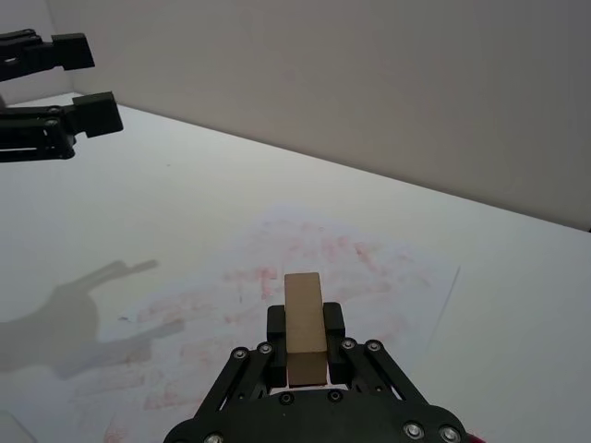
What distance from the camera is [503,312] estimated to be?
29.6 centimetres

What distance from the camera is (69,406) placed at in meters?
0.219

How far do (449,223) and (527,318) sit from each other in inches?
5.28

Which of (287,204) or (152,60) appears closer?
(287,204)

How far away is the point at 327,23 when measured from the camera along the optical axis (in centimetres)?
43.2

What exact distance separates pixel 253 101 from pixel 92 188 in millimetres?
255

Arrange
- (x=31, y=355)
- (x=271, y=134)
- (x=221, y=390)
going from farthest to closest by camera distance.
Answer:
(x=271, y=134) > (x=31, y=355) > (x=221, y=390)

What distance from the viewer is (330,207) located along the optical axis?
421mm

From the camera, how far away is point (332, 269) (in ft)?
1.093

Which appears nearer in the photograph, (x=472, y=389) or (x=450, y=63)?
(x=472, y=389)

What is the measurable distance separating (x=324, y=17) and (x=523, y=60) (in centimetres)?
22.1

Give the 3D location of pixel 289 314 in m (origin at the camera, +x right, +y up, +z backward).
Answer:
(-0.002, -0.041, -0.162)

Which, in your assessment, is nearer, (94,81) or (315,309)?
(315,309)

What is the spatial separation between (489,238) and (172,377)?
329 millimetres

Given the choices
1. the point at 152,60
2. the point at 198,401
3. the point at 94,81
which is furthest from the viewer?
the point at 94,81

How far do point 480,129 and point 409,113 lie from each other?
0.081 metres

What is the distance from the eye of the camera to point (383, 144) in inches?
18.55

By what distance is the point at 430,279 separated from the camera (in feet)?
1.072

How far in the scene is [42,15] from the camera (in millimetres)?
697

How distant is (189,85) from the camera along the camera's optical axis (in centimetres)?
59.7

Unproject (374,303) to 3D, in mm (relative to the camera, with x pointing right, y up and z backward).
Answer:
(66, -67, -300)

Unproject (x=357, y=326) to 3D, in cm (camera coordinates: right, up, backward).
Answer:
(4.9, -8.1, -28.1)

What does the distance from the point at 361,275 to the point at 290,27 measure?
33.0cm
